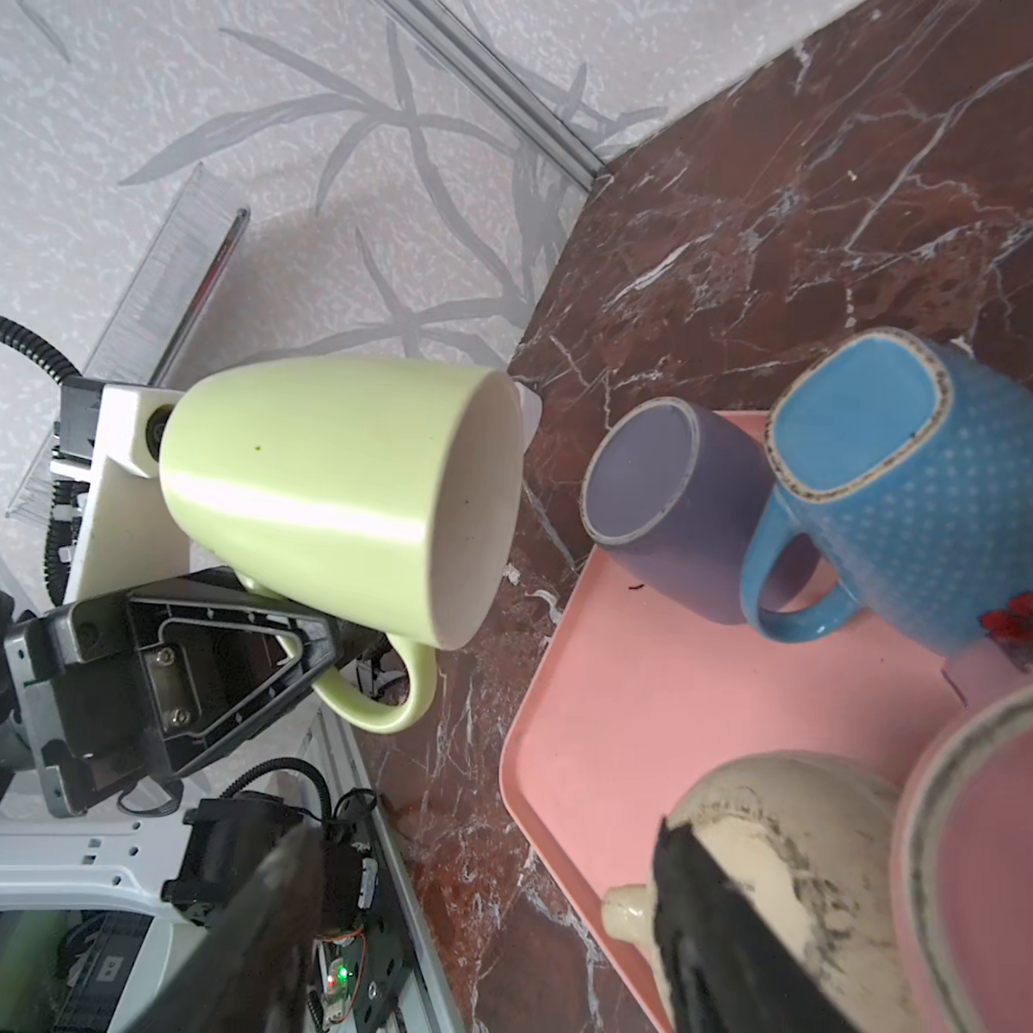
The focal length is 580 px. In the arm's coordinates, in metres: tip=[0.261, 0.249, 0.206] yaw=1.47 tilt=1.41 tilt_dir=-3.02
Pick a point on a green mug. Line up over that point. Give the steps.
Green mug: at (338, 471)
Spot straight below the gripper: (838, 958)
Offset right in the picture ≈ -0.017 m
Offset up in the picture ≈ 0.088 m
Picture right, in the arm's axes = (cos(yaw), sin(yaw)) = (cos(1.47), sin(1.47)) = (0.101, 0.995)
Picture up, in the arm's axes = (-sin(yaw), cos(yaw)) = (-0.995, 0.101)
Move = offset right × picture right + offset up × picture up = -0.017 × (0.101, 0.995) + 0.088 × (-0.995, 0.101) = (-0.089, -0.008) m
New position = tip + move = (0.261, 0.249) + (-0.089, -0.008) = (0.172, 0.241) m
Distance to move = √((-0.089)² + (-0.008)²) = 0.089 m
Lined up already (within 0.02 m)? 0.089 ≥ 0.02, so no
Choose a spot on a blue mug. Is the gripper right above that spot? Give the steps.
Blue mug: at (952, 492)
Spot straight below the gripper: (838, 958)
Offset right in the picture ≈ 0.077 m
Offset up in the picture ≈ 0.086 m
Picture right, in the arm's axes = (cos(yaw), sin(yaw)) = (cos(1.47), sin(1.47)) = (0.101, 0.995)
Picture up, in the arm's axes = (-sin(yaw), cos(yaw)) = (-0.995, 0.101)
Move = offset right × picture right + offset up × picture up = 0.077 × (0.101, 0.995) + 0.086 × (-0.995, 0.101) = (-0.078, 0.085) m
New position = tip + move = (0.261, 0.249) + (-0.078, 0.085) = (0.183, 0.334) m
Distance to move = √((-0.078)² + 0.085²) = 0.115 m
Lined up (within 0.02 m)? 0.115 ≥ 0.02, so no
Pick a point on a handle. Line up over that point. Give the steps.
Handle: at (797, 626)
Spot straight below the gripper: (838, 958)
Offset right in the picture ≈ 0.003 m
Offset up in the picture ≈ 0.119 m
Picture right, in the arm's axes = (cos(yaw), sin(yaw)) = (cos(1.47), sin(1.47)) = (0.101, 0.995)
Picture up, in the arm's axes = (-sin(yaw), cos(yaw)) = (-0.995, 0.101)
Move = offset right × picture right + offset up × picture up = 0.003 × (0.101, 0.995) + 0.119 × (-0.995, 0.101) = (-0.118, 0.015) m
New position = tip + move = (0.261, 0.249) + (-0.118, 0.015) = (0.143, 0.264) m
Distance to move = √((-0.118)² + 0.015²) = 0.119 m
Lined up already (within 0.02 m)? 0.119 ≥ 0.02, so no
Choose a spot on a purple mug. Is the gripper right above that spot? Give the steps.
Purple mug: at (677, 485)
Spot straight below the gripper: (838, 958)
Offset right in the picture ≈ 0.005 m (as if seen from straight overhead; perspective puts the point's pixel left of the landing spot)
Offset up in the picture ≈ 0.158 m
Picture right, in the arm's axes = (cos(yaw), sin(yaw)) = (cos(1.47), sin(1.47)) = (0.101, 0.995)
Picture up, in the arm's axes = (-sin(yaw), cos(yaw)) = (-0.995, 0.101)
Move = offset right × picture right + offset up × picture up = 0.005 × (0.101, 0.995) + 0.158 × (-0.995, 0.101) = (-0.157, 0.021) m
New position = tip + move = (0.261, 0.249) + (-0.157, 0.021) = (0.104, 0.270) m
Distance to move = √((-0.157)² + 0.021²) = 0.158 m
Lined up (within 0.02 m)? 0.158 ≥ 0.02, so no
